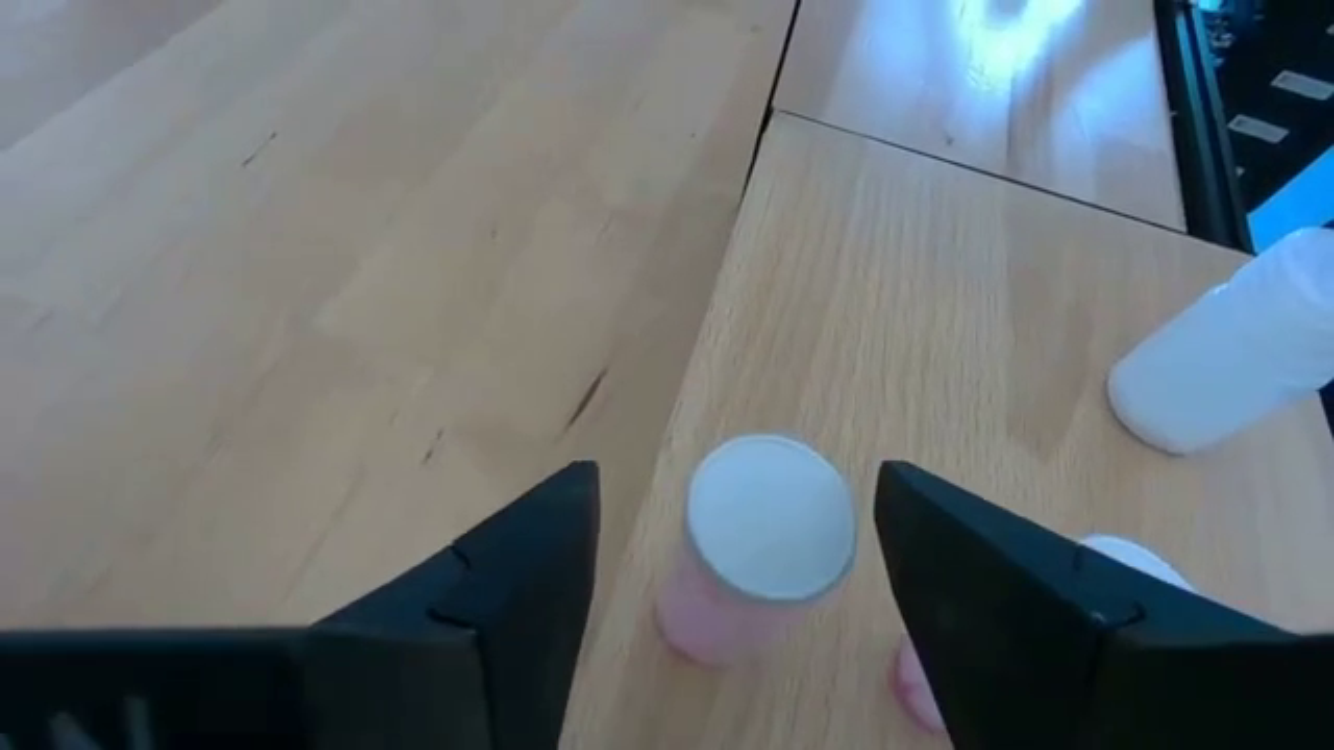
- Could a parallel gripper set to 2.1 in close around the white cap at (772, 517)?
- yes
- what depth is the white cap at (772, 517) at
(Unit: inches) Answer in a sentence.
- The distance from the camera to the white cap at (772, 517) is 4.0 in.
